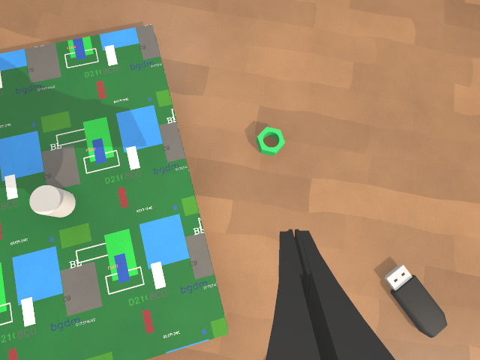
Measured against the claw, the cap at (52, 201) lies left.
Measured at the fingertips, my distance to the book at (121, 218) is 11.9 cm.
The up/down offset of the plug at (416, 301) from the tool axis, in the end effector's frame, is 8.3 cm down.
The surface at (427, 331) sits 13.9 cm from the gripper's fingertips.
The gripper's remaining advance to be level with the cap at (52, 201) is 6.1 cm.
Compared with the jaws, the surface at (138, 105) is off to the left.
